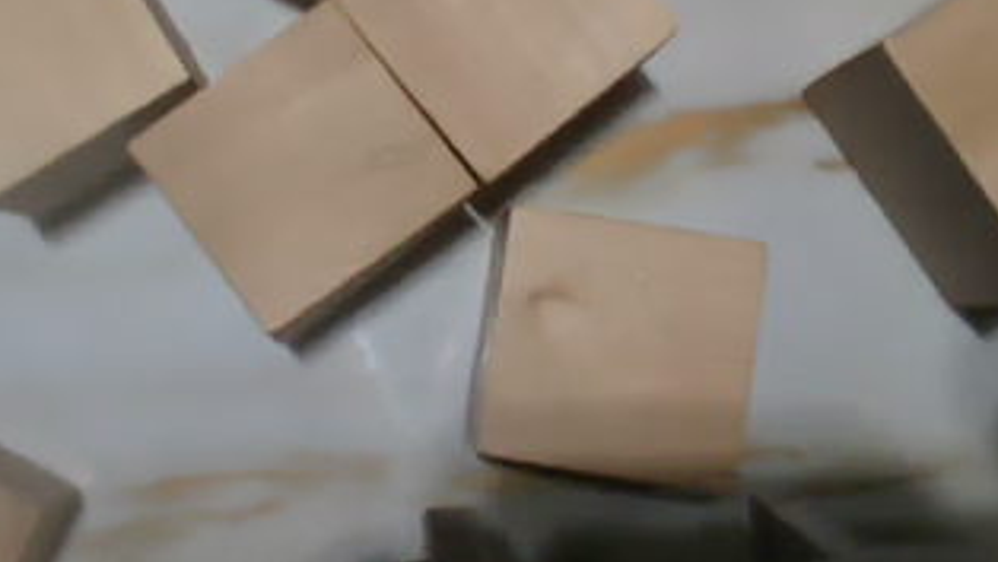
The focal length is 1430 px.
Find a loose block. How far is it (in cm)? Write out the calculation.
Location: (351, 109)
Edge pixels: (204, 246), (405, 96)
Apparent span = √((405 - 204)² + (246 - 96)²) = 251 px
Actual span ≈ 4.8 cm
Distance from the camera = focal length · actual span / apparent span = 1430 · 4.8 / 251 = 27.3 cm
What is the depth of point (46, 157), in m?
0.28
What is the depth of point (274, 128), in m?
0.28
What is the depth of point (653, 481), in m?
0.27
